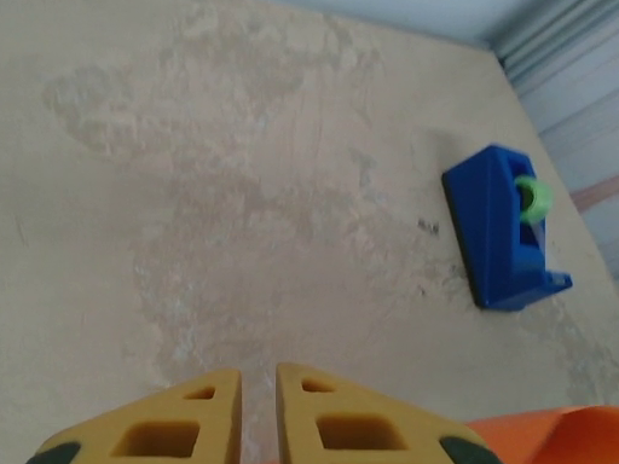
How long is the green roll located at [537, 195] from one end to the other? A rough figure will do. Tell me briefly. Maybe 4cm.
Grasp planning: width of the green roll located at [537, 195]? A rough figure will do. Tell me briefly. About 3cm across.
